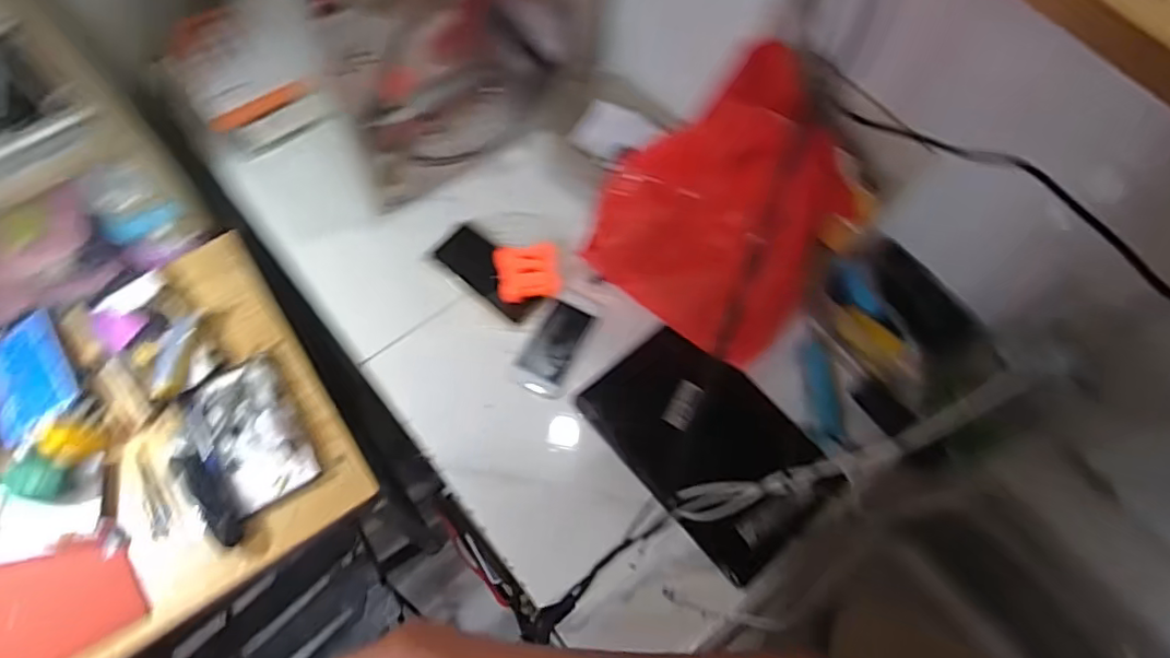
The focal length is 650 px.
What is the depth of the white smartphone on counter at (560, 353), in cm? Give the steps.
Edge pixels: (576, 297), (527, 389)
Physical size ≈ 13.0 cm
Size in the image = √((576 − 527)² + (389 − 297)²) = 104 px
Distance = focal length × physical size / size in the image = 650 × 13.0 / 104 = 81.2 cm
